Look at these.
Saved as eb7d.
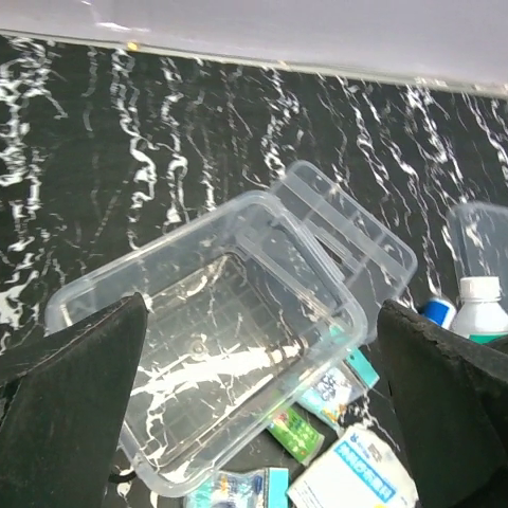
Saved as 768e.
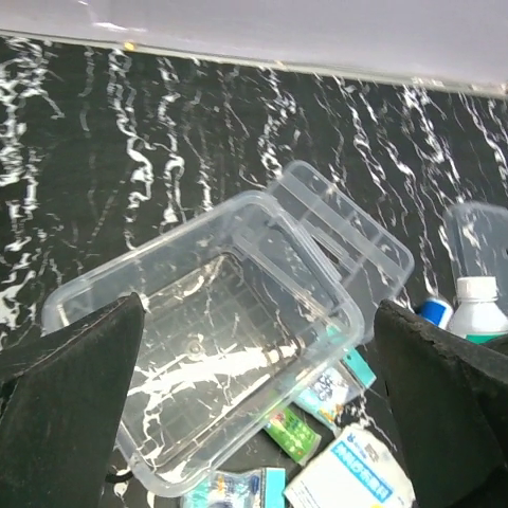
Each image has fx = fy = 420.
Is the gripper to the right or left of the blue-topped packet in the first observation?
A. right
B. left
B

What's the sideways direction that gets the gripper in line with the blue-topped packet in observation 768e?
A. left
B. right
B

